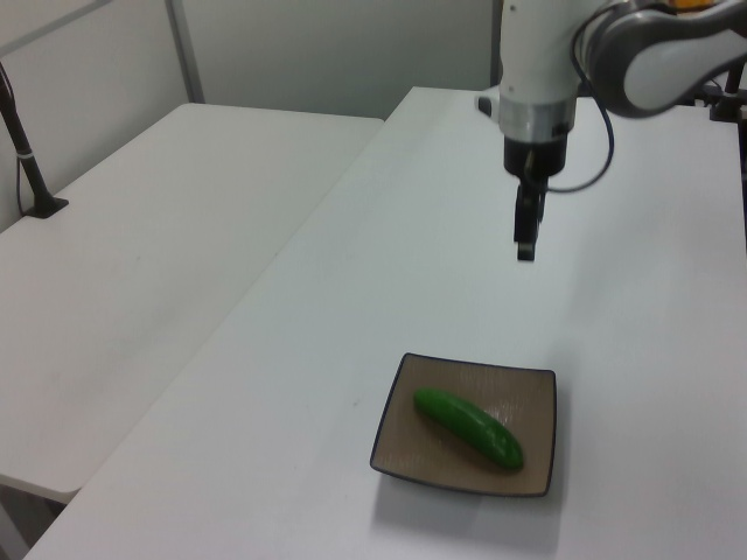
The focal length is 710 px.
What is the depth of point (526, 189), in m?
0.879
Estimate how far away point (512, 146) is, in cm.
85.6
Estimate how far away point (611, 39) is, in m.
0.705
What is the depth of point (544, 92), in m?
0.792
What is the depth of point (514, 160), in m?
0.866
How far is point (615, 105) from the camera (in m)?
0.723
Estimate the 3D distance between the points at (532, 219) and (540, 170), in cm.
6.0
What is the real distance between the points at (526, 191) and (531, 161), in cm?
4.2
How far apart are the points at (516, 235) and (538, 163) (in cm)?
9.1
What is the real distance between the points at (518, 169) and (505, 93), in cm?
9.7
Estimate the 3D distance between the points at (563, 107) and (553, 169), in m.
0.083
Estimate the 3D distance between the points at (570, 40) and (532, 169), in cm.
15.9
